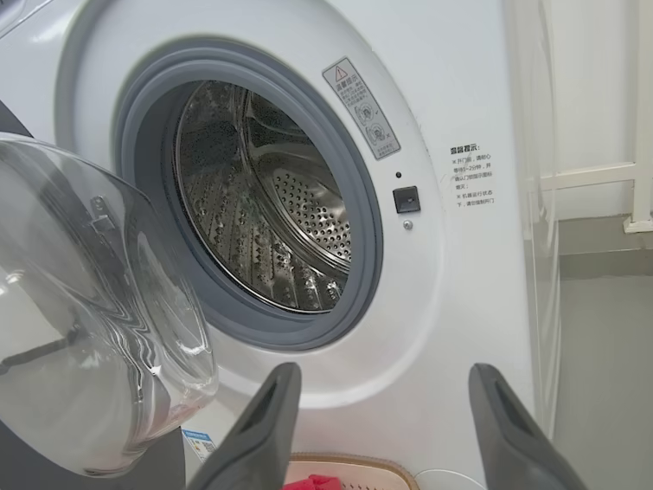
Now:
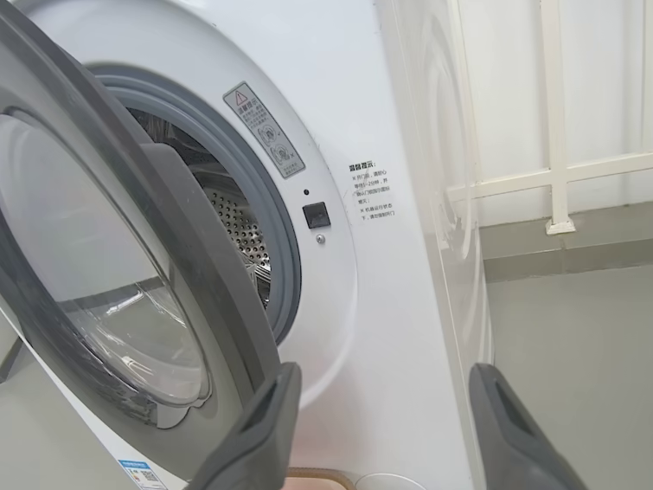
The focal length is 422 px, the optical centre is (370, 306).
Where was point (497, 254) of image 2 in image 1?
[572, 251]
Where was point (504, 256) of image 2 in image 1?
[579, 253]
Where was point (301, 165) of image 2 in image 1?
[396, 146]
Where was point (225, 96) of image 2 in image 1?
[324, 72]
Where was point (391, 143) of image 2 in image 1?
[500, 126]
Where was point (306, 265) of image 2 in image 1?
[389, 251]
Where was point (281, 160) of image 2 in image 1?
[376, 140]
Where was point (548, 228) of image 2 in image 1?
[627, 225]
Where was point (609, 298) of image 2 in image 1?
out of view
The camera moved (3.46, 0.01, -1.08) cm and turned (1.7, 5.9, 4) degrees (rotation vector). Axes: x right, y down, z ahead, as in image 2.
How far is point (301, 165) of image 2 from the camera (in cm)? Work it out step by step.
Match in image 1: (396, 146)
Lens distortion: small
With the camera's turn undone = (396, 146) rotated by (-1.7, -5.9, -4) degrees = (342, 160)
Disparity in x = 342 - 301 = 41 px
Pixels from centre = 342 - 370 = -28 px
Depth = (focal length · move right - pixels from centre · move ahead) / disparity = (422 · 3.46 - (-28) · (-1.08)) / 41 = (1460.12 - 30.24) / 41 = 1429.88 / 41 = 34.9 cm
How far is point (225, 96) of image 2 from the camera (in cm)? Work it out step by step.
Match in image 1: (324, 72)
Lens distortion: small
With the camera's turn undone = (324, 72) rotated by (-1.7, -5.9, -4) degrees = (265, 89)
Disparity in x = 265 - 225 = 40 px
Pixels from centre = 265 - 370 = -105 px
Depth = (focal length · move right - pixels from centre · move ahead) / disparity = (422 · 3.46 - (-105) · (-1.08)) / 40 = (1460.12 - 113.4) / 40 = 1346.72 / 40 = 33.7 cm
